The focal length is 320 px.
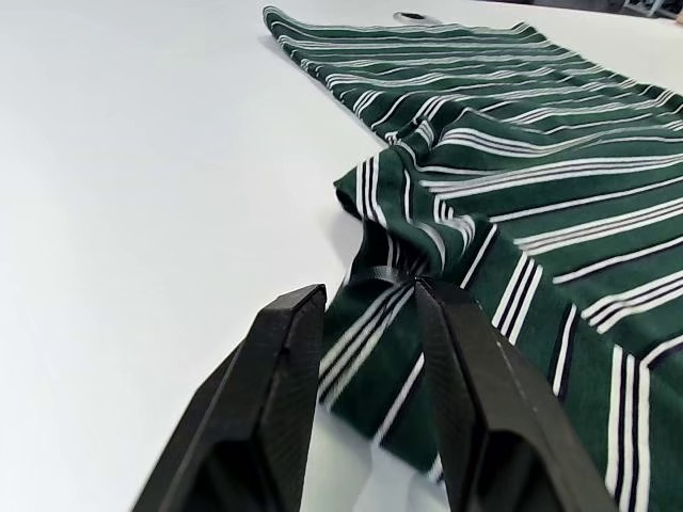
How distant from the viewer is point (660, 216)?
0.195 meters

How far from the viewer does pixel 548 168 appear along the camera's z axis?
7.97 inches

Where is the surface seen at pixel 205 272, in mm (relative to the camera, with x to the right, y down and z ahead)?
(-61, 0, 137)

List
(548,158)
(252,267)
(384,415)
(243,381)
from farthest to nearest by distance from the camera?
(548,158), (252,267), (384,415), (243,381)

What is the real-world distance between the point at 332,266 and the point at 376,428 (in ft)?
0.210

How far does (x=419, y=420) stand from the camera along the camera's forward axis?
10.1 cm

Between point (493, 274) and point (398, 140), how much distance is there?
0.375ft

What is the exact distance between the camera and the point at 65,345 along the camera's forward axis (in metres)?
0.110

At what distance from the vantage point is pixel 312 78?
26.6cm

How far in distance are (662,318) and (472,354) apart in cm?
14.7

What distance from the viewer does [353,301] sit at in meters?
0.121

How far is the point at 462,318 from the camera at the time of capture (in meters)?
0.070

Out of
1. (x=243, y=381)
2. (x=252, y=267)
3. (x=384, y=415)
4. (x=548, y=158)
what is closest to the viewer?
(x=243, y=381)

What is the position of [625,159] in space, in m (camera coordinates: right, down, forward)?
(0.197, -0.082, 0.230)

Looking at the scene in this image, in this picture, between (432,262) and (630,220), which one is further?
(630,220)

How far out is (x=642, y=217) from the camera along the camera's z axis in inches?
7.56

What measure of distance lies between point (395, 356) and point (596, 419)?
73 millimetres

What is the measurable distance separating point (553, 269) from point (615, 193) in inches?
3.70

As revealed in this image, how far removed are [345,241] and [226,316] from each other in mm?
59

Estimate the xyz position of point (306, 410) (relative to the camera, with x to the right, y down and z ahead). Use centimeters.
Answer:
(-1.0, 3.2, 7.7)

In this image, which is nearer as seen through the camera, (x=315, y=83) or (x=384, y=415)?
(x=384, y=415)

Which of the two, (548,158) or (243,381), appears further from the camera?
(548,158)

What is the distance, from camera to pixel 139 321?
11.9cm
